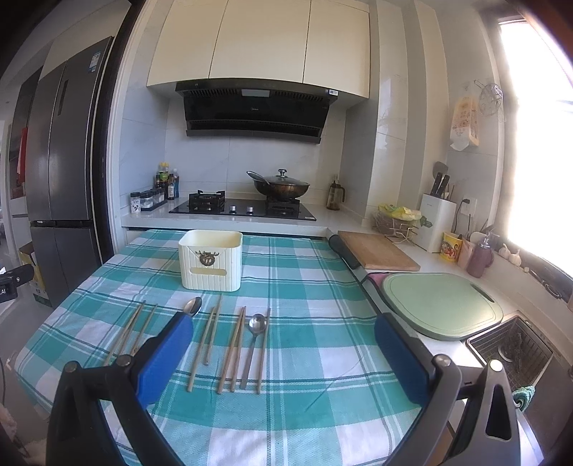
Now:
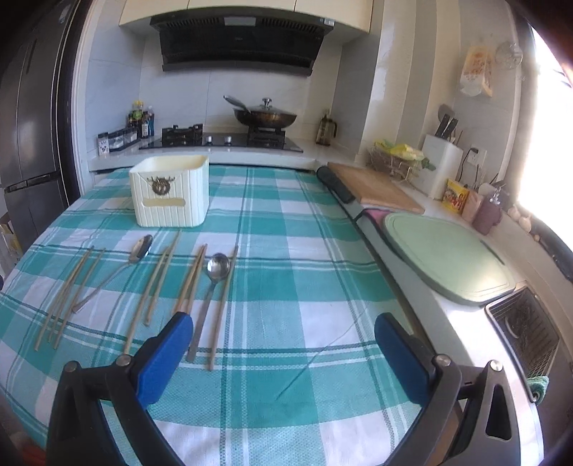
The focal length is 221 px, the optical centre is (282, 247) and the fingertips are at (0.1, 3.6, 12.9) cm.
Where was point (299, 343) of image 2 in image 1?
[320, 375]
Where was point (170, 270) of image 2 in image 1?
[219, 326]
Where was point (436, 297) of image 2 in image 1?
[422, 338]
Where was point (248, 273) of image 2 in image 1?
[280, 328]
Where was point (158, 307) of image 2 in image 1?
[213, 352]
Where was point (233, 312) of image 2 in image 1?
[271, 356]
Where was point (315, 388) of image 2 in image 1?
[332, 404]
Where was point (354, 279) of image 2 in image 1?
[359, 330]
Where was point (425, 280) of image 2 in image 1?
[413, 326]
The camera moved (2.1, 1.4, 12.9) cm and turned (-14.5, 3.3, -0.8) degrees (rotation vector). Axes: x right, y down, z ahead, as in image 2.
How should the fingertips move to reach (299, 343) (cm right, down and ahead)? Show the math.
Same point in image 1: (320, 375)
Lens distortion: too large to triangulate
Depth by eye ≈ 25.8 cm
Right of the camera ≈ 2.1 cm
Down from the camera ≈ 12.1 cm
From the fingertips = (right, down, depth) − fingertips = (2.1, 12.1, 25.8) − (0.1, 3.6, 12.9) = (2.0, 8.5, 12.9) cm
Would the fingertips close on that exact spot? no
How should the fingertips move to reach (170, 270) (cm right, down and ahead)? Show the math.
Same point in image 1: (219, 326)
Lens distortion: too large to triangulate
Depth by eye ≈ 32.5 cm
Right of the camera ≈ -18.3 cm
Down from the camera ≈ 3.8 cm
From the fingertips = (right, down, depth) − fingertips = (-18.3, 3.8, 32.5) − (0.1, 3.6, 12.9) = (-18.4, 0.2, 19.6) cm
Would the fingertips close on that exact spot? no
